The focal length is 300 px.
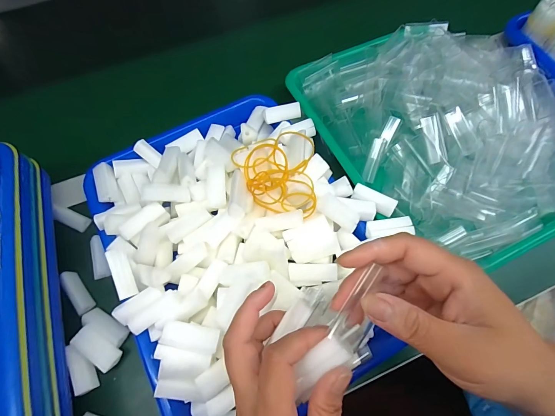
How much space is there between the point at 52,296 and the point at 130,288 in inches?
3.06

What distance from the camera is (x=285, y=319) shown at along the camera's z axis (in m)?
0.206

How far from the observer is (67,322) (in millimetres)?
287

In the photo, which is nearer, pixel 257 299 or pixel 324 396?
pixel 324 396

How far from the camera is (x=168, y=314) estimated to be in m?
0.259

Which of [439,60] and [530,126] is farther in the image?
[439,60]

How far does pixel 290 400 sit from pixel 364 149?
0.946 feet

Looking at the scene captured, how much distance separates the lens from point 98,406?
27.5cm

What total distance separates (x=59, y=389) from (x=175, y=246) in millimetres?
147

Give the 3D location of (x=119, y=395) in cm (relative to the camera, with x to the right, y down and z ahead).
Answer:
(-14.8, 17.5, 28.2)

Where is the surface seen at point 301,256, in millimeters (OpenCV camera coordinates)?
(24, 48, 298)

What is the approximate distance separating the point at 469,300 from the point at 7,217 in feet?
1.202

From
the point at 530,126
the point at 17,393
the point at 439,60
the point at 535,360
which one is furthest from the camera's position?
the point at 439,60

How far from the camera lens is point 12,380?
21.6 centimetres

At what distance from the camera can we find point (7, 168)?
294 mm

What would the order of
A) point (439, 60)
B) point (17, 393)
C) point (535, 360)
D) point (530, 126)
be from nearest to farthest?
1. point (535, 360)
2. point (17, 393)
3. point (530, 126)
4. point (439, 60)

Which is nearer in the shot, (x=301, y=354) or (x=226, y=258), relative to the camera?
(x=301, y=354)

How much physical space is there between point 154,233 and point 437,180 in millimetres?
302

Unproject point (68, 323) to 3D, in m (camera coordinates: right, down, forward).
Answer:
(-0.198, 0.109, 0.287)

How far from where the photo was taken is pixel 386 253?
176mm

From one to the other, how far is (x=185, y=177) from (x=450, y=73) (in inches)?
12.42

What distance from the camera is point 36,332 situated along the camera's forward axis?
249 mm

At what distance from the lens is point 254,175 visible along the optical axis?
309 mm
